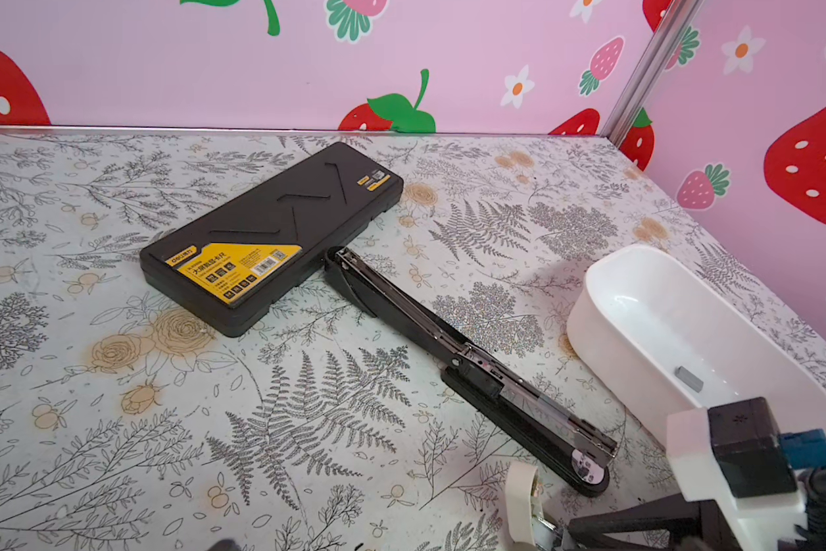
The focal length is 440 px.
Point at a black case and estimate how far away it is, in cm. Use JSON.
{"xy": [306, 210], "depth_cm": 40.6}
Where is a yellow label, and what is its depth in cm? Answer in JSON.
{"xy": [227, 270], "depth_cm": 33.5}
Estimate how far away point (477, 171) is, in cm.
60.0
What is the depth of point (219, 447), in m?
0.281
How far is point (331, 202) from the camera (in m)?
0.424
